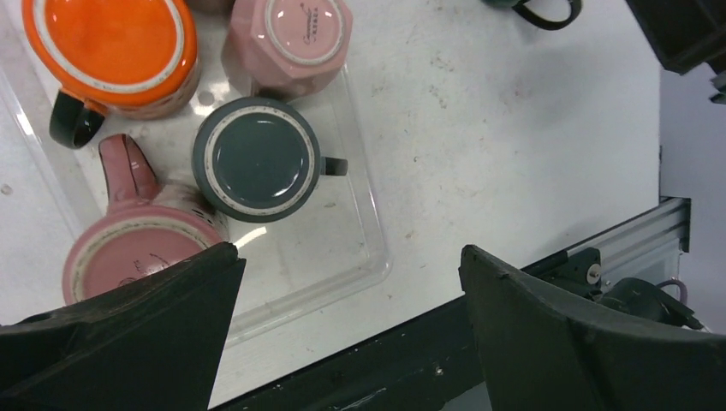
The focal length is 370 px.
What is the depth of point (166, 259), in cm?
20.7
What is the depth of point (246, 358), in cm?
35.6
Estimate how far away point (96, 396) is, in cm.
7.0
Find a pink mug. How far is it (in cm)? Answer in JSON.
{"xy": [288, 33], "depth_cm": 21.4}
